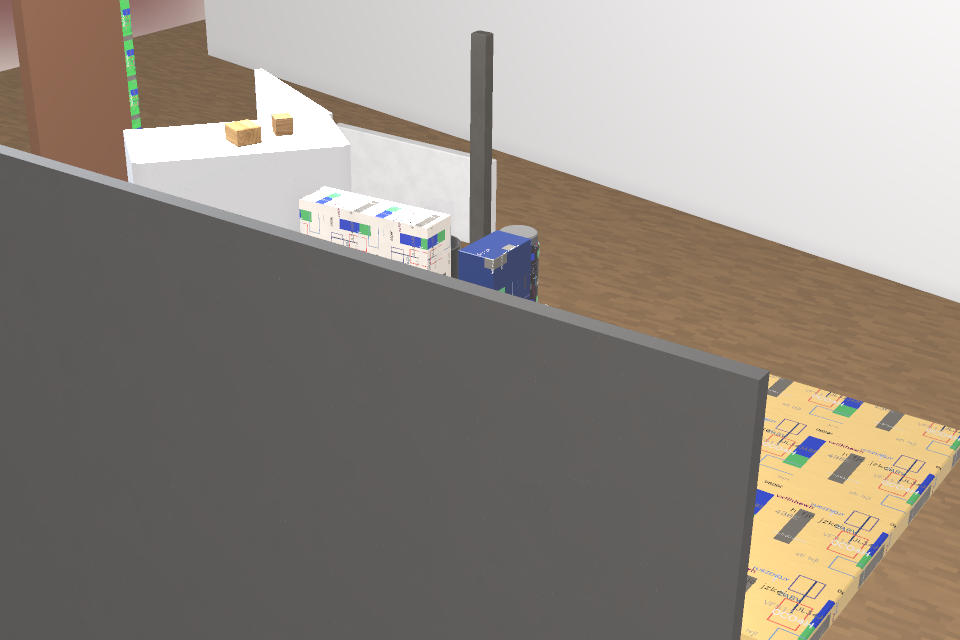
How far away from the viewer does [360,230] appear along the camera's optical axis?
179.3cm

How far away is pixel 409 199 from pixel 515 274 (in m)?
2.989

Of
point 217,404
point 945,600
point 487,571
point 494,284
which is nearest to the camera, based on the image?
point 487,571

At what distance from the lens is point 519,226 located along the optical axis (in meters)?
2.117

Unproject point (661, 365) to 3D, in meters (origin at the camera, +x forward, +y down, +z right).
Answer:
(1.158, 0.038, 0.150)

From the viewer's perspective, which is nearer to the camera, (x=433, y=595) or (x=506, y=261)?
(x=433, y=595)

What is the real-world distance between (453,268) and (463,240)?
2749mm

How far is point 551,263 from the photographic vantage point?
4.723 meters

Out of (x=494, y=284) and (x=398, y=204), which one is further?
(x=494, y=284)

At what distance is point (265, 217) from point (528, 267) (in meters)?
0.384

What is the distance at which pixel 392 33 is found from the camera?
6069 millimetres

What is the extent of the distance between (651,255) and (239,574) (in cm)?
334.2

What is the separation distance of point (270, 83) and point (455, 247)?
426 mm

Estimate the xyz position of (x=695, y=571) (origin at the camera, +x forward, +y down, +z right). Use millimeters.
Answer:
(1213, 218, 187)

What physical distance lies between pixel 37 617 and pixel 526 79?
3.973 meters

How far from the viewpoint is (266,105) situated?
230.0 centimetres

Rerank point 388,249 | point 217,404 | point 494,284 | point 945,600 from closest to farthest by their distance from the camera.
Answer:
point 217,404
point 388,249
point 494,284
point 945,600

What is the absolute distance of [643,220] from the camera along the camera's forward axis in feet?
16.713

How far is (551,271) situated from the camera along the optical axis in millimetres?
4661

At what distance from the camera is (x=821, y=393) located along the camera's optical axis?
193.8 centimetres

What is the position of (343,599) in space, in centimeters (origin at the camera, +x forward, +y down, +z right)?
(151.1, 30.2, -14.7)

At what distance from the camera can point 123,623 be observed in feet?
5.879

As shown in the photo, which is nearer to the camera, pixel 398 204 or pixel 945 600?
pixel 398 204
